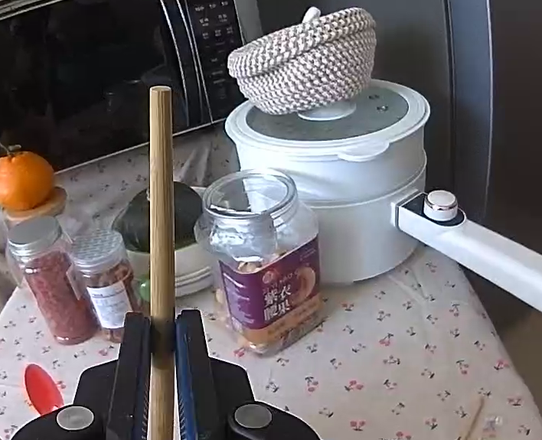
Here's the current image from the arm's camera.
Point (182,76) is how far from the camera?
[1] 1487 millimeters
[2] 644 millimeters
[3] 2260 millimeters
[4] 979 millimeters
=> [2]
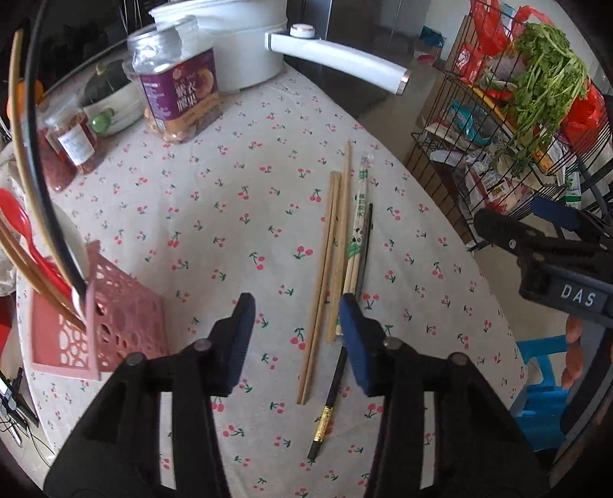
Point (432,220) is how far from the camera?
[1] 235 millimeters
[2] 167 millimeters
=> [1]
